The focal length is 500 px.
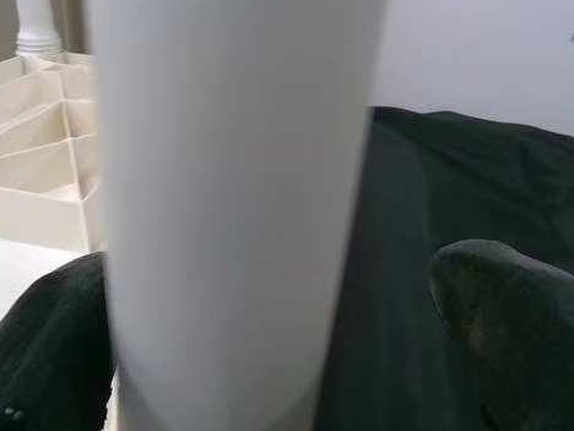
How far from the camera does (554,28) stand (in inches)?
20.80

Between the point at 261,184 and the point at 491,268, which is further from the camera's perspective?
the point at 491,268

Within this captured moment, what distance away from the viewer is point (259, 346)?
2.53 inches

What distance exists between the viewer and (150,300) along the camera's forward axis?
0.062 metres

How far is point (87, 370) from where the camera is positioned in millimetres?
65

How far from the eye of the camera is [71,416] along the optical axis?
6.2cm

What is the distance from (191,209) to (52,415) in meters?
0.031

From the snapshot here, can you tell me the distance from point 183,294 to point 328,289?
2.0 cm

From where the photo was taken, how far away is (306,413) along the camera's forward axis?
79 mm

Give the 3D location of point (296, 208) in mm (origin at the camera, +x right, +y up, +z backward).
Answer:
(1, 1, -58)

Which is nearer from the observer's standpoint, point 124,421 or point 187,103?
point 187,103

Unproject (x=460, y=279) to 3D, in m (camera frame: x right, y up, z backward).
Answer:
(0.029, -0.011, -0.086)

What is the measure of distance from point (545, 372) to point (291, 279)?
38 millimetres

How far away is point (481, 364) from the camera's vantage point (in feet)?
0.264

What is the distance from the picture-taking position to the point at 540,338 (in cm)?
7.2

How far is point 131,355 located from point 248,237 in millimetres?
26

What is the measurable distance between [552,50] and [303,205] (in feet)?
1.890

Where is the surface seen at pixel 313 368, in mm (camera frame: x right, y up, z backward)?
(4, -23, -74)

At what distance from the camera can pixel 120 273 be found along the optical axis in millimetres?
64
